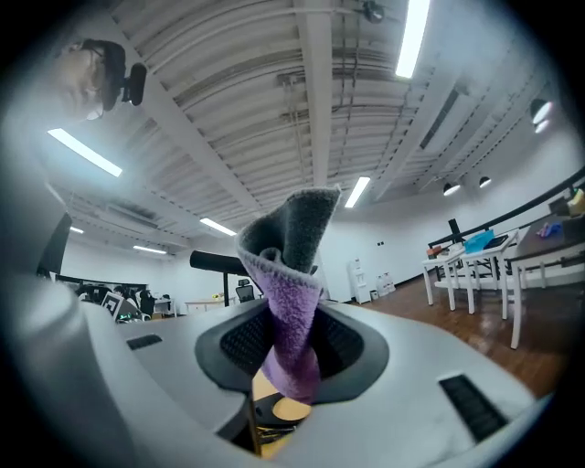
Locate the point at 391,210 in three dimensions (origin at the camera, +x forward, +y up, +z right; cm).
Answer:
(368.6, 57.5, 303.2)

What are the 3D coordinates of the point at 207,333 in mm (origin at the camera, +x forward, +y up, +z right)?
(56, -55, -45)

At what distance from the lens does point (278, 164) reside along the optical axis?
7.574 ft

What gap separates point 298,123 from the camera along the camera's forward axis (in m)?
1.608

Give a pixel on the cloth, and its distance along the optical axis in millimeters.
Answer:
[290, 303], 77 millimeters

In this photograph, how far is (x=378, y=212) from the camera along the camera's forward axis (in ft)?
12.332

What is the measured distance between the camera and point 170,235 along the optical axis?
145.53 inches

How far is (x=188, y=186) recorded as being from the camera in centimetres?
223.2

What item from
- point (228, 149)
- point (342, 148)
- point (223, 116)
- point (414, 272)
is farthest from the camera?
point (414, 272)

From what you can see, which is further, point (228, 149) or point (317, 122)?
point (228, 149)

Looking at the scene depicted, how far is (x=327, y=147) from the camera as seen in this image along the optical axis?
5.610ft

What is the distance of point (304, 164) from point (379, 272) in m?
3.346

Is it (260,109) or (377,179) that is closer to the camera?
(260,109)

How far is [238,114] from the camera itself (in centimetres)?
132.5

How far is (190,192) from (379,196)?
4.662 meters

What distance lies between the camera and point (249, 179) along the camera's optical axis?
8.269 feet

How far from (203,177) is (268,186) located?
1304 mm

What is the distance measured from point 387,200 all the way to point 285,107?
3.936 m
